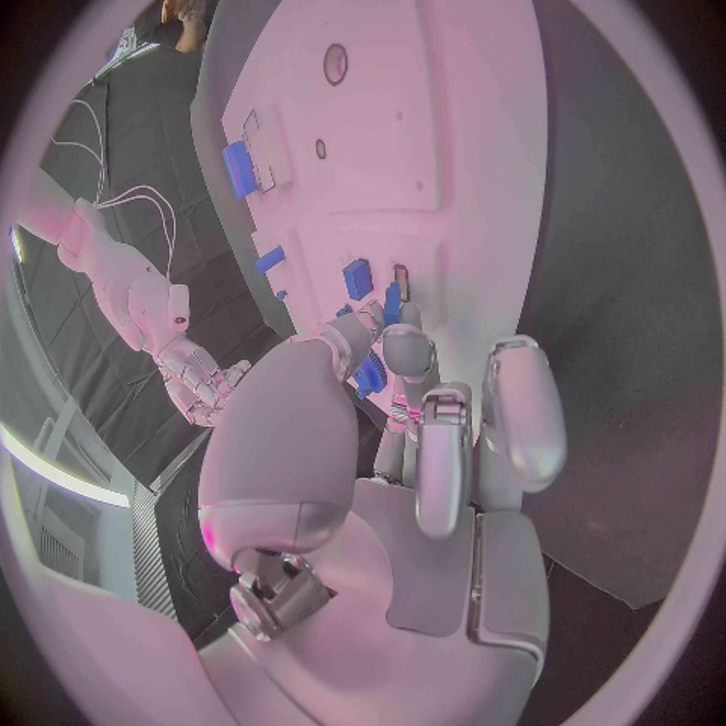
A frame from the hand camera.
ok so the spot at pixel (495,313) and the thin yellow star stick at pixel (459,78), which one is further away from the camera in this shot This image doesn't seem to have a thin yellow star stick in it.
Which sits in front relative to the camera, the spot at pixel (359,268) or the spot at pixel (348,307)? The spot at pixel (359,268)
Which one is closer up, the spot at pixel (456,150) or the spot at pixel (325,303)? The spot at pixel (456,150)
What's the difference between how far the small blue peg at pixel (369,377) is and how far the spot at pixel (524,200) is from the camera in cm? 16.7 centimeters
